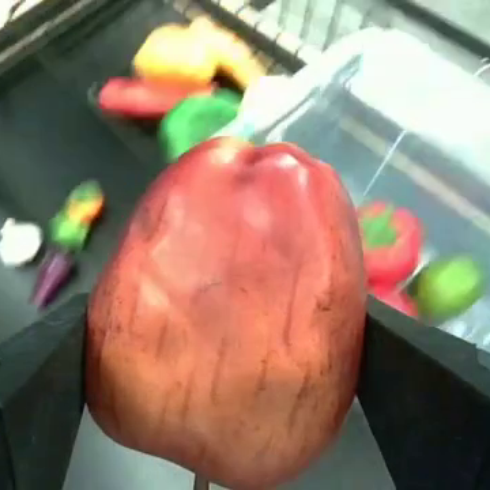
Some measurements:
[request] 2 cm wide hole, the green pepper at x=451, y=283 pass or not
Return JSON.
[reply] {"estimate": false}
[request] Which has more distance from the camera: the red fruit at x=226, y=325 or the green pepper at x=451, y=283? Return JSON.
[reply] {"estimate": "green pepper"}
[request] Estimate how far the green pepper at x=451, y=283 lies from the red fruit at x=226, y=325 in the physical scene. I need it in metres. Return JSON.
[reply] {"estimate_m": 0.316}
